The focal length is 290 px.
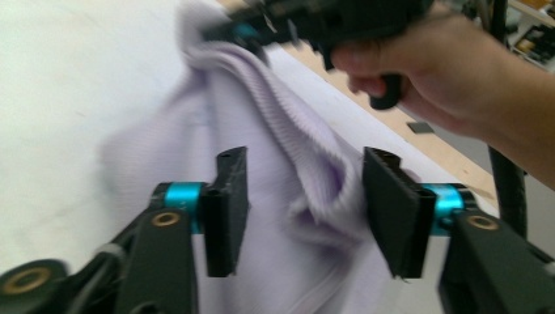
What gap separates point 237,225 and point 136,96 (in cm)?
20.8

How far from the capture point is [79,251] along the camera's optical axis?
15.1 centimetres

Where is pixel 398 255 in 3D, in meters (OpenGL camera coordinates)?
(0.033, -0.027, -0.078)

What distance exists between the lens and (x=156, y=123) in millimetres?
181

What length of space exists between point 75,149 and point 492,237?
226 millimetres

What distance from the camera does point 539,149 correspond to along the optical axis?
184mm

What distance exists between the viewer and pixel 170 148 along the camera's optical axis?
0.172m

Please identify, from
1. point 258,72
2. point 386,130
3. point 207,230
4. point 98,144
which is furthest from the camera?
point 386,130

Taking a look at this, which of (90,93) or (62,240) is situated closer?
(62,240)

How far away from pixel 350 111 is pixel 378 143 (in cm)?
5.4

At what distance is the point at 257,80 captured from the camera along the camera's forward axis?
13.7 cm

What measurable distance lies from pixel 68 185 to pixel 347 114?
0.905 ft

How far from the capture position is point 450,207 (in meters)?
0.076

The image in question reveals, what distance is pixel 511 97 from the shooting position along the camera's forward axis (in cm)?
17.0

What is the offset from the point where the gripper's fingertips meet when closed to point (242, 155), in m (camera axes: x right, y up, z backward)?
(-0.021, 0.008, 0.016)

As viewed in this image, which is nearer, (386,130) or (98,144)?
(98,144)

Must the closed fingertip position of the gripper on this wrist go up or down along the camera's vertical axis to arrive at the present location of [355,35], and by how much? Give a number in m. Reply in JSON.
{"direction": "up", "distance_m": 0.075}

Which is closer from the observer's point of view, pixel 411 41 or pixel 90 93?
pixel 411 41

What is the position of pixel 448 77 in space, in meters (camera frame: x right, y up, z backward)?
(0.102, 0.048, -0.169)

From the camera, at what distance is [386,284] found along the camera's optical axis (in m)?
0.201

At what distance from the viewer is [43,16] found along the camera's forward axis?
274 mm

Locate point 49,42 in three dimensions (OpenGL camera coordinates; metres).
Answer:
(-0.205, 0.103, -0.253)

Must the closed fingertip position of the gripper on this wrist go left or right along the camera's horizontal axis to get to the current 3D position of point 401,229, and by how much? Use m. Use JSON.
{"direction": "right", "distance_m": 0.024}

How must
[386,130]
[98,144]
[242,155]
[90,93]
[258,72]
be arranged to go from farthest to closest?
[386,130], [90,93], [98,144], [258,72], [242,155]

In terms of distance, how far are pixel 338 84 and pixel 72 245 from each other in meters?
0.346

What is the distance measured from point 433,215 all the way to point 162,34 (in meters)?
0.340

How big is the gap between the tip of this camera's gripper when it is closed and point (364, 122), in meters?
0.248
